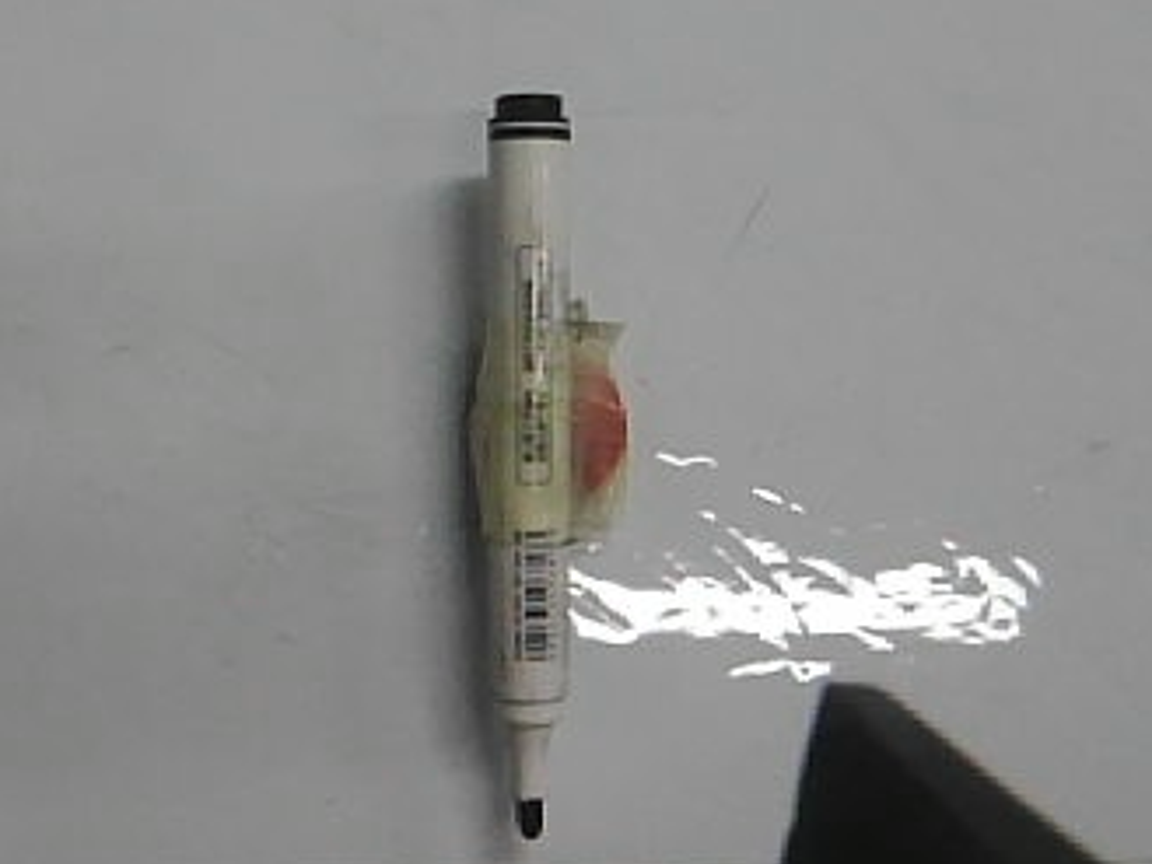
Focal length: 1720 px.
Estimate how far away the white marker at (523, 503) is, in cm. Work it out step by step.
Physical size ≈ 13.5 cm
Edges: (523, 96), (523, 834)
Size in pixels = 834 - 96 = 738 px
Depth = focal length * physical size / size in pixels = 1720 * 13.5 / 738 = 31.5 cm
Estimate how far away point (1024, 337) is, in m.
0.340
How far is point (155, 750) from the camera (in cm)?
33.3
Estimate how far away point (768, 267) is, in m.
0.342
